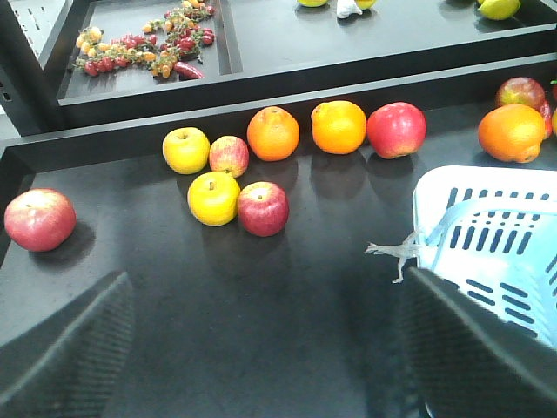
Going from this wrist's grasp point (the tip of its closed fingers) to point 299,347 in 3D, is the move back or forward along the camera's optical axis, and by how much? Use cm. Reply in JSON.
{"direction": "forward", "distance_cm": 39.7}

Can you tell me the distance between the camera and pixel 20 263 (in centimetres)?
64.8

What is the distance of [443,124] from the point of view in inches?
31.31

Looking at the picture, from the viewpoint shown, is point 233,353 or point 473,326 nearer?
point 473,326

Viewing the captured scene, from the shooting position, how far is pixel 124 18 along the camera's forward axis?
124.7cm

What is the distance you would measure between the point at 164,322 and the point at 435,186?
1.236 feet

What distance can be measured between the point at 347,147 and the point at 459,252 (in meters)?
0.245

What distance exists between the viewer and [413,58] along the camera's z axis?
0.863 meters

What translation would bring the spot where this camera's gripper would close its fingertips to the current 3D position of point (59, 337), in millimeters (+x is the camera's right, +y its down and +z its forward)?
(-40, -2, -39)

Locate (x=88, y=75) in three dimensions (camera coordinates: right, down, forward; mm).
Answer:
(-429, -273, 1035)

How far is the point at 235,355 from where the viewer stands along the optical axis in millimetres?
517

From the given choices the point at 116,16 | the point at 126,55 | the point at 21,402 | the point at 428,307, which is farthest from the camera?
the point at 116,16

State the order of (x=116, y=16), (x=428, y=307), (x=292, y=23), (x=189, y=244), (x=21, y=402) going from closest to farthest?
(x=21, y=402), (x=428, y=307), (x=189, y=244), (x=292, y=23), (x=116, y=16)

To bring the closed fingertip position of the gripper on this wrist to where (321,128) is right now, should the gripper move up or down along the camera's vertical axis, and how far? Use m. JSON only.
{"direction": "up", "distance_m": 0.132}

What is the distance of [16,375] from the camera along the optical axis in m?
0.069

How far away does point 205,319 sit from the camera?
0.555m

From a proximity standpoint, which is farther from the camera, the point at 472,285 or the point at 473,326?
the point at 472,285

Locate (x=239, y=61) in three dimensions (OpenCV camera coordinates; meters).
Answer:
(-0.068, -0.306, 1.028)

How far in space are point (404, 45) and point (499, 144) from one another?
1.402ft

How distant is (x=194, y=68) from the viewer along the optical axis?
1023 mm

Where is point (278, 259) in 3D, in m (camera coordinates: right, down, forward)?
(0.014, 0.099, 0.613)

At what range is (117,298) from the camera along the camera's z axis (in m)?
0.107

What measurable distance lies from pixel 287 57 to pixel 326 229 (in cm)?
53.0

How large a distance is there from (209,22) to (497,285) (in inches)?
38.20

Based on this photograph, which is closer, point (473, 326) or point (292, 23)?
point (473, 326)

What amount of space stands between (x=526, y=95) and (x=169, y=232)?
63.2cm

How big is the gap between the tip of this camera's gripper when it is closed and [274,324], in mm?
444
